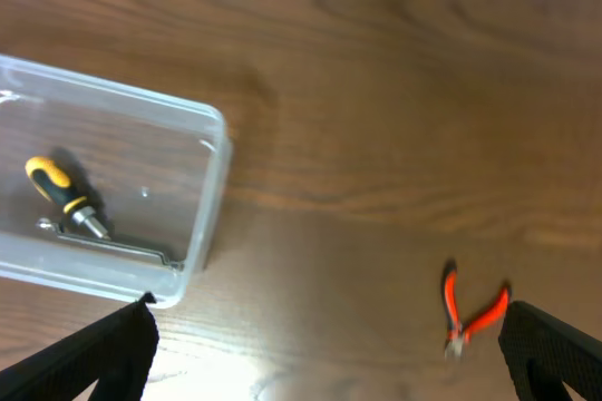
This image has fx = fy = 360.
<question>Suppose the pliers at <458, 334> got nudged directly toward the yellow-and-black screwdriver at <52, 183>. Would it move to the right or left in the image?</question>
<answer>left</answer>
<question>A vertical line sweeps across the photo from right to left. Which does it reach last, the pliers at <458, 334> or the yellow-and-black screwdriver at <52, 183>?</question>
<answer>the yellow-and-black screwdriver</answer>
